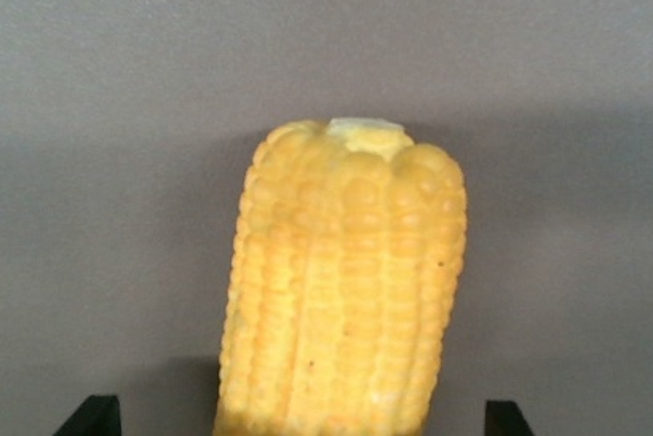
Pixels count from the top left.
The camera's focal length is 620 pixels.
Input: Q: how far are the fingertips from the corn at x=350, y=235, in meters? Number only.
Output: 0.069
